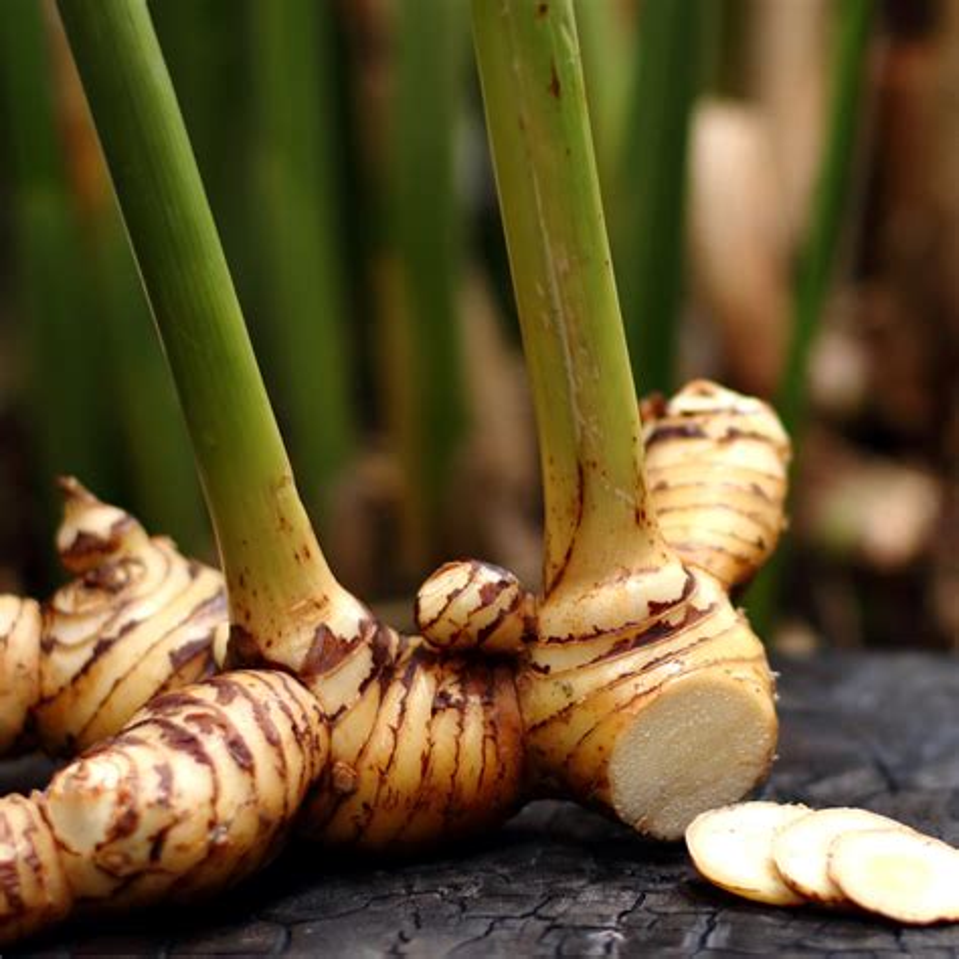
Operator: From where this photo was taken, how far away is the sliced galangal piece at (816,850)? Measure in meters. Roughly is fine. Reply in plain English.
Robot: The distance between the lens and the sliced galangal piece at (816,850) is 0.52 metres.
